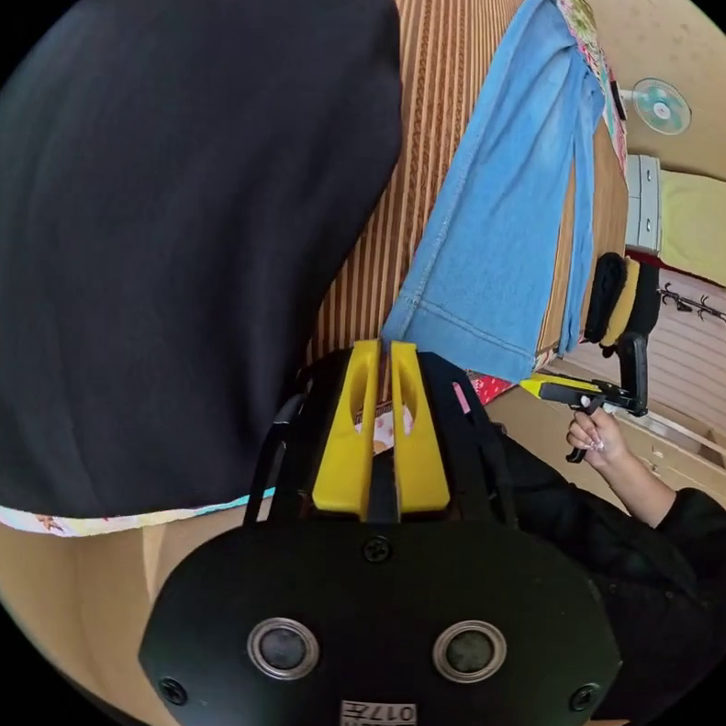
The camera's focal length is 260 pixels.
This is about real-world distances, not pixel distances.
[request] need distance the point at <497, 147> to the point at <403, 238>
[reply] 17 cm
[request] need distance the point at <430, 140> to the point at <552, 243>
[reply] 27 cm
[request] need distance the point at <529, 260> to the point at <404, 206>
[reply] 21 cm
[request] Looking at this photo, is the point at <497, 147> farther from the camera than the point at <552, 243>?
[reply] no
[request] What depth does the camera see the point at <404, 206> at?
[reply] 17 cm
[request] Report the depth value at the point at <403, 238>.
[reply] 18 cm
